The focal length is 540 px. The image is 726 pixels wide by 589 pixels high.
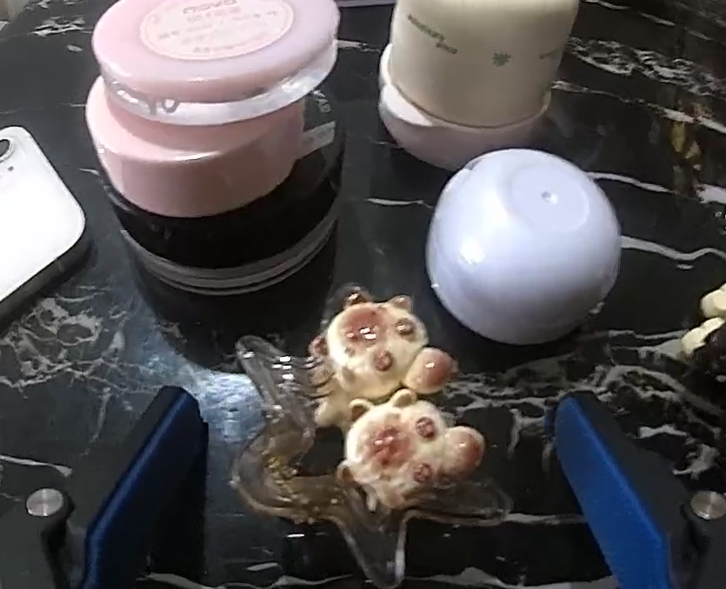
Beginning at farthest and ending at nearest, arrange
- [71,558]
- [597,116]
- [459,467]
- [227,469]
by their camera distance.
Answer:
[597,116], [227,469], [459,467], [71,558]

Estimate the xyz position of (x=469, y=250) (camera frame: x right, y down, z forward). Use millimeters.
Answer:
(24, -10, 121)

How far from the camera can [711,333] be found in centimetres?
12.3

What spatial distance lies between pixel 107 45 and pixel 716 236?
0.205 meters

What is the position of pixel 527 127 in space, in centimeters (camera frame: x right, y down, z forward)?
(5.1, -5.2, 15.6)

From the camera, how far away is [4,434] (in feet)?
0.377

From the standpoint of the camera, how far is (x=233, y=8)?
104 millimetres

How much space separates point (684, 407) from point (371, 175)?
122 mm

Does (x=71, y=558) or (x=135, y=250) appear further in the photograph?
(x=135, y=250)

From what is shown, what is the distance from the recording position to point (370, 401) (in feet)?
0.304

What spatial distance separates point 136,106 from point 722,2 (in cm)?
42.3

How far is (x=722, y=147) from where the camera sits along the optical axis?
0.199 meters

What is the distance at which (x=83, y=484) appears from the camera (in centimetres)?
8.1

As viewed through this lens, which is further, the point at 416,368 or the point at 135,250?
the point at 135,250

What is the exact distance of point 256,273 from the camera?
0.444ft

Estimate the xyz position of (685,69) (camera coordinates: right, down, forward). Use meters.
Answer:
(0.173, -0.117, 0.229)

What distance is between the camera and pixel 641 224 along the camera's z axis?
0.168 m

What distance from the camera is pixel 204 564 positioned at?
10.8 centimetres

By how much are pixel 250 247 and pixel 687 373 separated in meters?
0.131

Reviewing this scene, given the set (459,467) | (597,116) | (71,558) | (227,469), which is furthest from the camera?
(597,116)

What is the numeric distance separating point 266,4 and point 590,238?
0.093 meters

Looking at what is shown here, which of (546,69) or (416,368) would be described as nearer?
(416,368)

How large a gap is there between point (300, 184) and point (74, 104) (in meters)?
0.119
